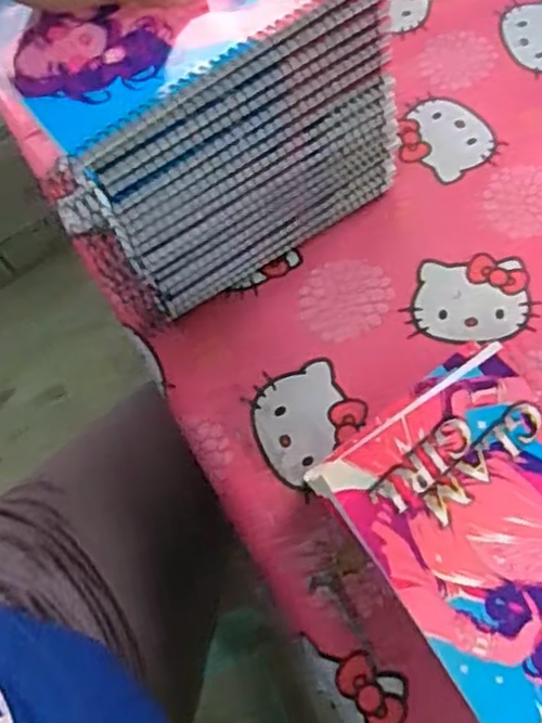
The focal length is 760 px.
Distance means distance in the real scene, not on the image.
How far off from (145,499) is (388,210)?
0.291 metres

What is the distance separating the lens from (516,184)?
0.558 metres

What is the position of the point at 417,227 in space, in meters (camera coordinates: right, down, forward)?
(0.111, -0.103, 0.556)

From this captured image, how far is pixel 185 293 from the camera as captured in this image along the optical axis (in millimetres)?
526

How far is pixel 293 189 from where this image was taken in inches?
19.74

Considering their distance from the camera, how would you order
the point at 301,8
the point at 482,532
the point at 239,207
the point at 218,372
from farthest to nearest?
the point at 218,372 → the point at 239,207 → the point at 482,532 → the point at 301,8

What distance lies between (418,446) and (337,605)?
0.105 m

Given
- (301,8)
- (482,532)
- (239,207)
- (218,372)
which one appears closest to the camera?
(301,8)

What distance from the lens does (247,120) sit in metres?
0.430

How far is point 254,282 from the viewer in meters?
0.562

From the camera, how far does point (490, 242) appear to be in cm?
54.3

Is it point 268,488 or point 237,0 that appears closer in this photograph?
point 237,0

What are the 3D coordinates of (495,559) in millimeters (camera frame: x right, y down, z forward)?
(128, 110, 434)

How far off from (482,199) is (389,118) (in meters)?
0.110

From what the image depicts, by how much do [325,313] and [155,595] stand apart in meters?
0.241

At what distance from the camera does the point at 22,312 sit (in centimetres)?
138.2

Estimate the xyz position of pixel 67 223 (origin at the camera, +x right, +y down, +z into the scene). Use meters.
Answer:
(-0.109, -0.076, 0.413)

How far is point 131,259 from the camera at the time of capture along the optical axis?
1.535ft

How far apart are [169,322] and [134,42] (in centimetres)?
20.5

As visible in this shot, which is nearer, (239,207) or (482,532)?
(482,532)

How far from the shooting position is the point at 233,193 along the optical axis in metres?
0.474

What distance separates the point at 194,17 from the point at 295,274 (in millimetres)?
202

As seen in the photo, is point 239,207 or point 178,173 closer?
point 178,173
